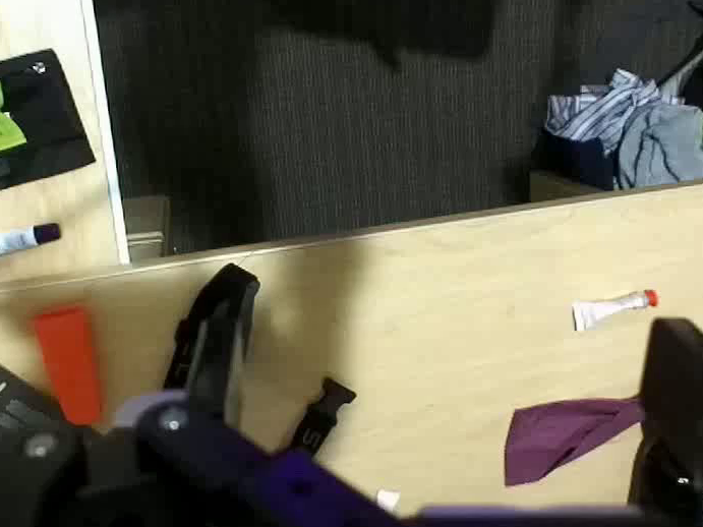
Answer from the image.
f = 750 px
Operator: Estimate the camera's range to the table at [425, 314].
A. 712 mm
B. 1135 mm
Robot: A
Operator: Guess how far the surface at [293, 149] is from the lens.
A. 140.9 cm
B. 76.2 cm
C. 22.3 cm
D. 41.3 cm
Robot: A
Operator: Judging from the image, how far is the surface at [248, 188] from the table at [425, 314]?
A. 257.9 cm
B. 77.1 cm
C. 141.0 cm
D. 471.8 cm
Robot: B
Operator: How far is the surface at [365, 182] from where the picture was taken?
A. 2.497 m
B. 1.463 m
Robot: B
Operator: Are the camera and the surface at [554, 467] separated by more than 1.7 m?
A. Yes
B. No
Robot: B
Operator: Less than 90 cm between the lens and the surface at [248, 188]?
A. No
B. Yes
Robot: A
